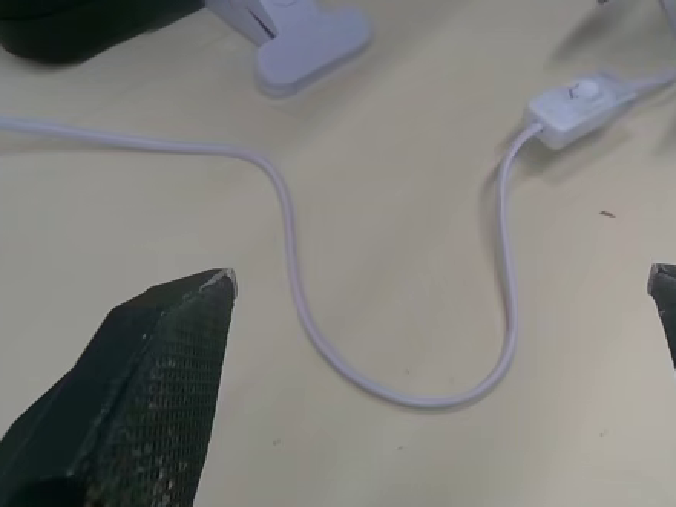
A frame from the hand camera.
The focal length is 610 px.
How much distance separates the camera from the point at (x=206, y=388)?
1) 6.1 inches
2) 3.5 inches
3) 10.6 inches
2

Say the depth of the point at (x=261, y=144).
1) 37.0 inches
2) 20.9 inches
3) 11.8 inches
3

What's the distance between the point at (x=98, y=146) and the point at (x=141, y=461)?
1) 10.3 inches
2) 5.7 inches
1

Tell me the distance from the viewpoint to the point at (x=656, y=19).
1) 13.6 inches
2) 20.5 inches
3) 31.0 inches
1

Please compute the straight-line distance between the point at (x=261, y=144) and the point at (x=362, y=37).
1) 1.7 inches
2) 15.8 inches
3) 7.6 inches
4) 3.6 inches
4

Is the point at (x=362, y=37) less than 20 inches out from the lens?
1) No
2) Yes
2

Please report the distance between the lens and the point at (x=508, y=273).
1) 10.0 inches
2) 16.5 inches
1

